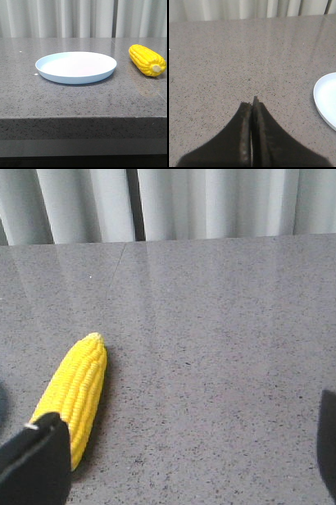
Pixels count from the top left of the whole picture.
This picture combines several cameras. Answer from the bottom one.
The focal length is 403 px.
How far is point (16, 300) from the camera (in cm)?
58.8
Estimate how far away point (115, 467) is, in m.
0.344
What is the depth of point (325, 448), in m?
0.113
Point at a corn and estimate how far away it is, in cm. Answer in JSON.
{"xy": [77, 390], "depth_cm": 36.0}
